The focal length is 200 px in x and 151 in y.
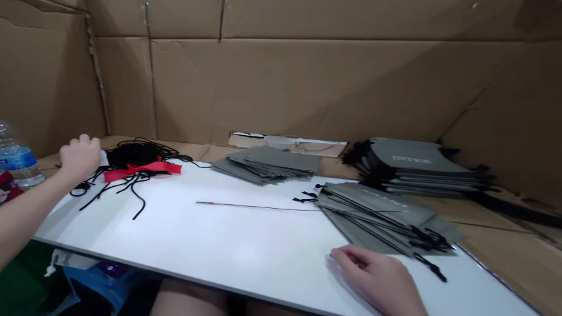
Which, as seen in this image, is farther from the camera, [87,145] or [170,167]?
[170,167]

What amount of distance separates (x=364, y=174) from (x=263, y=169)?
297 mm

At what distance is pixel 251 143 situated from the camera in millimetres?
815

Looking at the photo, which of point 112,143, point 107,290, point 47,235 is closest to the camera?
point 47,235

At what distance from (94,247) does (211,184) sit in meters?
0.299

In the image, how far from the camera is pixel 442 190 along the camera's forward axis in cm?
67.4

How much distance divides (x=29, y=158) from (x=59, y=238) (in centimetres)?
26.2

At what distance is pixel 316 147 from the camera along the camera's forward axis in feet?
3.129

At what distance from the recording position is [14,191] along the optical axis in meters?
0.237

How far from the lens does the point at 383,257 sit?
0.319 meters

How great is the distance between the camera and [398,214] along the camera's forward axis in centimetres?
49.4

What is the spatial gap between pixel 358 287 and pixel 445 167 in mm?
567

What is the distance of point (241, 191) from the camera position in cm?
49.5

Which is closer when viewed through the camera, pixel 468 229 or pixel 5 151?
pixel 5 151

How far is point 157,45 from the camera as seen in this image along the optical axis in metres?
0.557

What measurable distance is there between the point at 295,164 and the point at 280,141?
9.92 inches

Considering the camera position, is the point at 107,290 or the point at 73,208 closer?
the point at 73,208

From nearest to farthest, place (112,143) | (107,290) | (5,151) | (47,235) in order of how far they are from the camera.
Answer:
(47,235)
(5,151)
(107,290)
(112,143)

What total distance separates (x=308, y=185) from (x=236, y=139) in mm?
359

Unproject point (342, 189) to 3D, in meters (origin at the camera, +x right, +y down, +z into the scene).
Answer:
(0.136, 0.102, 0.571)

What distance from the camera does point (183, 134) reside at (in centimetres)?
71.9

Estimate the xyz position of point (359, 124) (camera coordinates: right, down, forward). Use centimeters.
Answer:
(23.0, -13.8, 80.2)

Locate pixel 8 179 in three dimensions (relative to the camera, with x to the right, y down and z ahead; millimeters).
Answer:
(-485, 48, 227)
